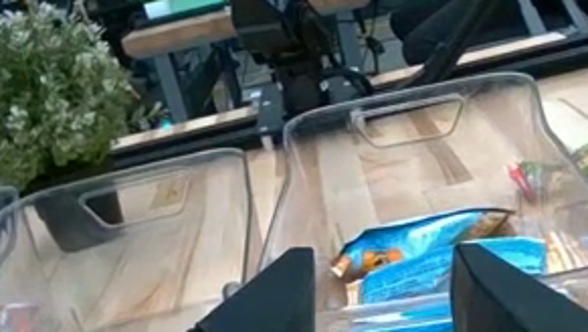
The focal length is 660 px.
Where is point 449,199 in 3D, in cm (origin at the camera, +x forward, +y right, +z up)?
(52.3, 12.6, -2.7)

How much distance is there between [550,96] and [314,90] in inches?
10.17

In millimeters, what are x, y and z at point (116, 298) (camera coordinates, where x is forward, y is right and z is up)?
(511, -136, -102)

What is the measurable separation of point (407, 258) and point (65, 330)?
25.2 cm

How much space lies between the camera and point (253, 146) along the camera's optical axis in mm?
759

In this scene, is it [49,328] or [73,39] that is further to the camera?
[73,39]

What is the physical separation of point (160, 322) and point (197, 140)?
372 millimetres

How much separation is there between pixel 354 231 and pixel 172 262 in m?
0.15

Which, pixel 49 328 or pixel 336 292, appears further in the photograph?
pixel 49 328

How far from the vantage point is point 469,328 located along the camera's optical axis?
0.303 feet

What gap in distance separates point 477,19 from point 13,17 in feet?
1.54

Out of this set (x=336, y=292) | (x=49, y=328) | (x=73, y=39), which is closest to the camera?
(x=336, y=292)

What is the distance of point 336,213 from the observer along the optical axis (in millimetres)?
547

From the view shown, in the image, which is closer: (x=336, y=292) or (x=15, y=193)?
(x=336, y=292)

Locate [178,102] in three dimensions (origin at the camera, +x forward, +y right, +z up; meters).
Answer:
(2.244, -0.387, 0.216)

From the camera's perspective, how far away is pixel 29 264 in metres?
0.47

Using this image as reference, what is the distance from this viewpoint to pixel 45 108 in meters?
0.54

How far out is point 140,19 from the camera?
218.9cm

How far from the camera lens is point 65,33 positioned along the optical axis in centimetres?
56.4

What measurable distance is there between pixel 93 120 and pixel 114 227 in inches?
4.67

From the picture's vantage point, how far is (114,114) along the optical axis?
0.57 meters

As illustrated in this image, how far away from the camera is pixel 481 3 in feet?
2.33

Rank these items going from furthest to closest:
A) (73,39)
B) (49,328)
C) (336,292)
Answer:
(73,39)
(49,328)
(336,292)
